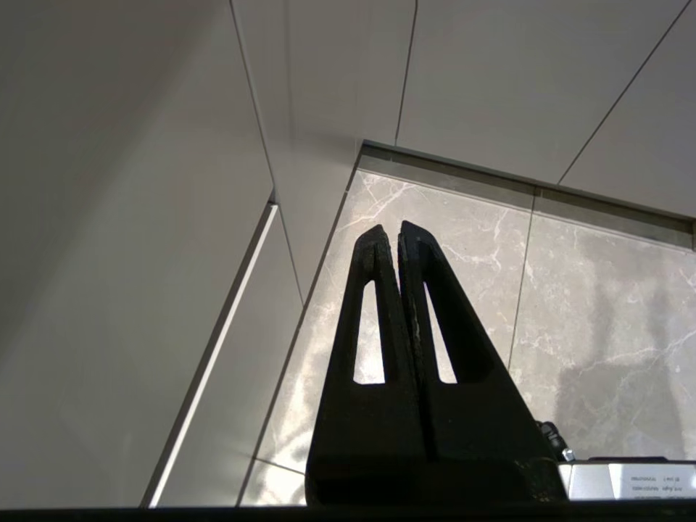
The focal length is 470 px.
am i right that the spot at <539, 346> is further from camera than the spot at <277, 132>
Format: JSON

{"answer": true}

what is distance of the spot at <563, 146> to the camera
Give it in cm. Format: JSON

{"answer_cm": 81.5}

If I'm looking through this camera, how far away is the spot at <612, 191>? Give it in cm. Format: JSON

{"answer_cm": 87.6}

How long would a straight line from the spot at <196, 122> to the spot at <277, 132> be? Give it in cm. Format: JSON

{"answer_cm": 14.8}

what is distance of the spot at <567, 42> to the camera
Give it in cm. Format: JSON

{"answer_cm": 64.1}

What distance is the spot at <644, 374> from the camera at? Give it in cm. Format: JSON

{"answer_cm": 86.8}

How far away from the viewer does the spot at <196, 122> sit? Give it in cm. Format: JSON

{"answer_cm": 27.0}

